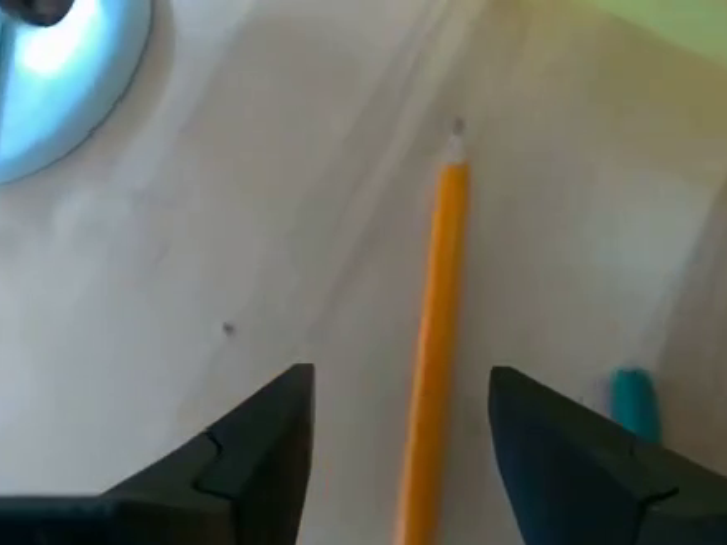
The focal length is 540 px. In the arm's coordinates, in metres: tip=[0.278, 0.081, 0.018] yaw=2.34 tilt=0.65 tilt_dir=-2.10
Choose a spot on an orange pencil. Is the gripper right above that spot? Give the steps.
Orange pencil: at (433, 298)
Spot straight below the gripper: (420, 402)
Error right in the picture ≈ 0.004 m
Error up in the picture ≈ 0.024 m
Picture right, in the arm's axes = (cos(yaw), sin(yaw)) = (cos(2.34), sin(2.34)) = (-0.696, 0.718)
Picture up, in the arm's axes = (-sin(yaw), cos(yaw)) = (-0.718, -0.696)
Move = error right × picture right + error up × picture up = 0.004 × (-0.696, 0.718) + 0.024 × (-0.718, -0.696) = (-0.020, -0.014) m
Goal = tip + move = (0.278, 0.081) + (-0.020, -0.014) = (0.258, 0.067) m
Length of the move = √((-0.020)² + (-0.014)²) = 0.024 m
Lined up (within 0.02 m)? 0.024 ≥ 0.02, so no
